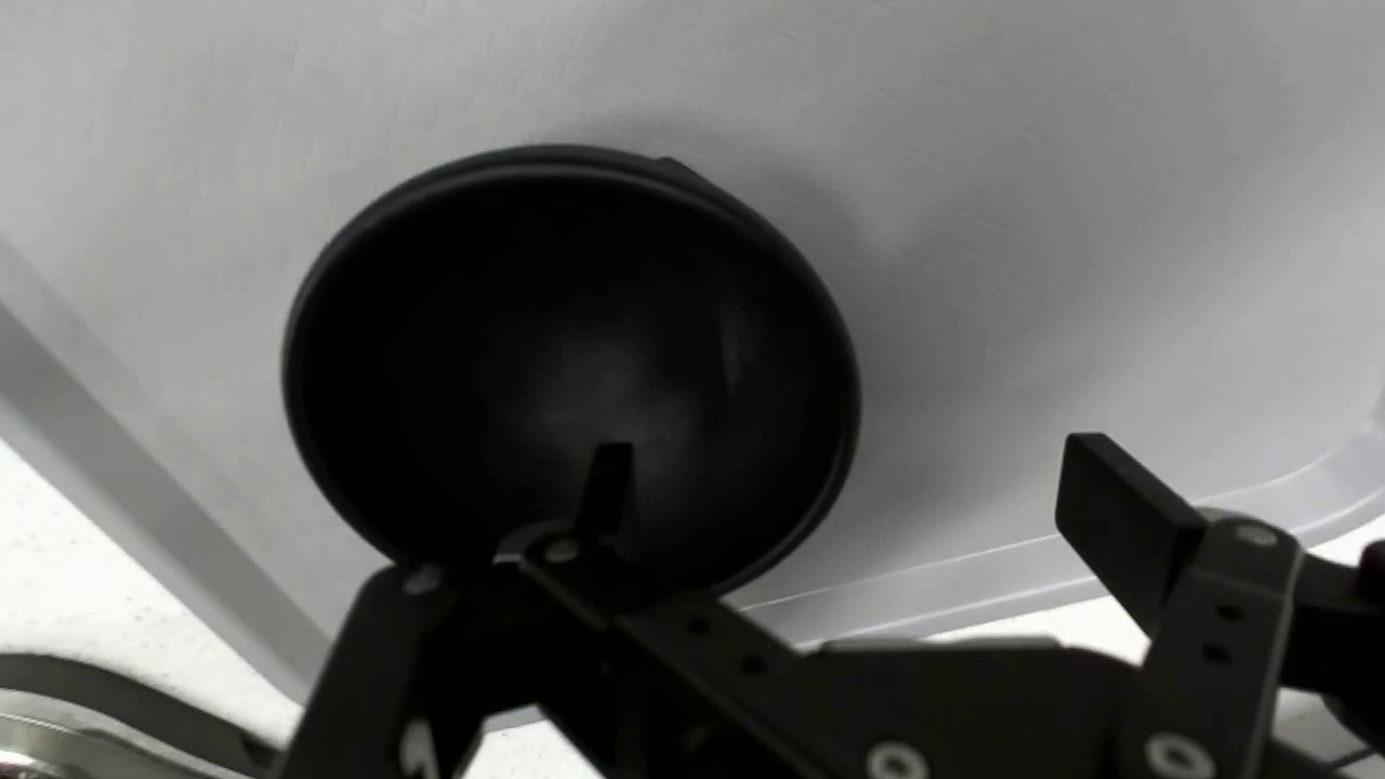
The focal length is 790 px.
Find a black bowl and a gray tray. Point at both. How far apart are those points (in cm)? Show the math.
Black bowl: pixel (559, 326), depth ≈ 19.0 cm
Gray tray: pixel (1065, 180), depth ≈ 20.5 cm
Offset in the image plane ≈ 13.4 cm
Depth offset = 20.5 - 19.0 = 1.5 cm
Distance = √(offset in the image plane² + depth offset²) = √(13.4² + 1.5²) = 13.5 cm
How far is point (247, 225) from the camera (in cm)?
20.8
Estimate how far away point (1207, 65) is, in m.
0.19
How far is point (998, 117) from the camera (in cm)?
19.6
